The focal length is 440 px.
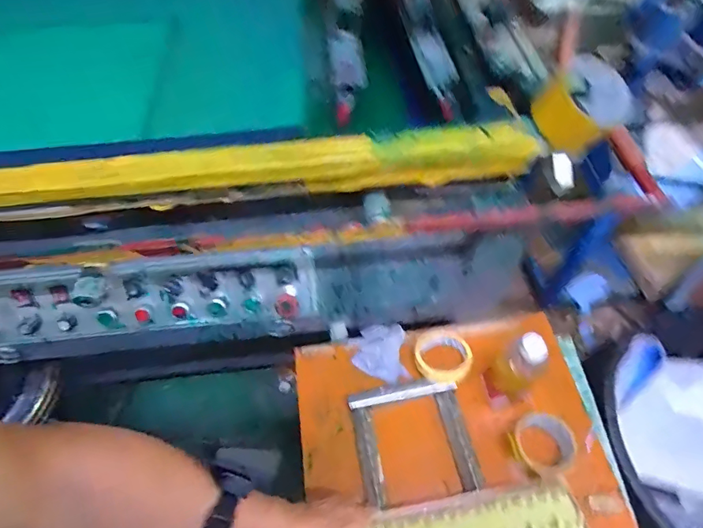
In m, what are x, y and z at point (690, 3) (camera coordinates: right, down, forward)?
(0.647, -0.497, 0.842)

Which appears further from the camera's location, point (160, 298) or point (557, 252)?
point (557, 252)

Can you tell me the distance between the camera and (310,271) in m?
0.71

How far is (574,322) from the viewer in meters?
1.44

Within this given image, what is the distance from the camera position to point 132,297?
2.337 feet

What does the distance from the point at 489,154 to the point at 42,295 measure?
70.8 centimetres

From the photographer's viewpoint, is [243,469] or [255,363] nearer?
[243,469]

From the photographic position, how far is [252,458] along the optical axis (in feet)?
1.38

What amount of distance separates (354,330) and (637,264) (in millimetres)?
1107

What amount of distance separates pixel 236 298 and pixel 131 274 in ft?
0.54

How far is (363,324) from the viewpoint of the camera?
2.621ft

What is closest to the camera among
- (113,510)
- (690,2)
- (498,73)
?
(113,510)

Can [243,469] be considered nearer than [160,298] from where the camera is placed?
Yes

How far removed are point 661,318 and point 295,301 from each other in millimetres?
1099

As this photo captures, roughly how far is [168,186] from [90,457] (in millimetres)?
289

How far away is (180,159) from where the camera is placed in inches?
19.95

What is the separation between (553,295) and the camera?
140.9 cm

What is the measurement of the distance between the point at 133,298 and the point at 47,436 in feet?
1.28

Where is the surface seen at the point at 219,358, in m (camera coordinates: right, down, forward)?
(-0.372, 0.266, 1.244)

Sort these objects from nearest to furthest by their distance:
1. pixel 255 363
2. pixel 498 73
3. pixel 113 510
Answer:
pixel 113 510 < pixel 498 73 < pixel 255 363

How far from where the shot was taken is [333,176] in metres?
0.52

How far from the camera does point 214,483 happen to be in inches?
16.15

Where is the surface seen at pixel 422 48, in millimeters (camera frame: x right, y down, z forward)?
(91, -277, 570)
